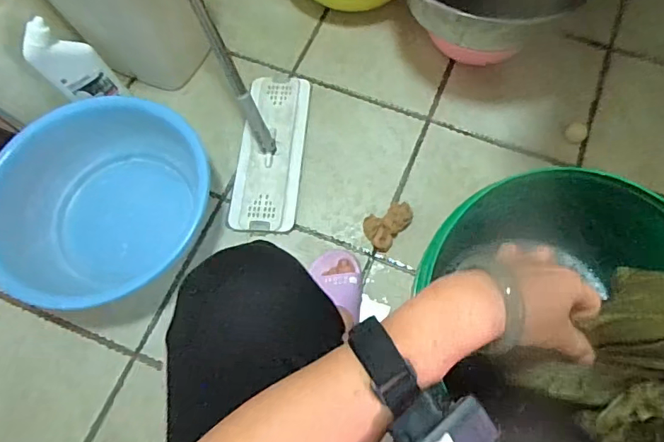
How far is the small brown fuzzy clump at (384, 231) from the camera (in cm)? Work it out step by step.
Edge pixels: (365, 238), (412, 211)
Physical span ≈ 9.8 cm
Span in pixels = √((412 - 365)² + (238 - 211)²) = 54 px
Focal length ≈ 480 px
Depth = focal length × physical span / span in pixels = 480 × 9.8 / 54 = 87.1 cm
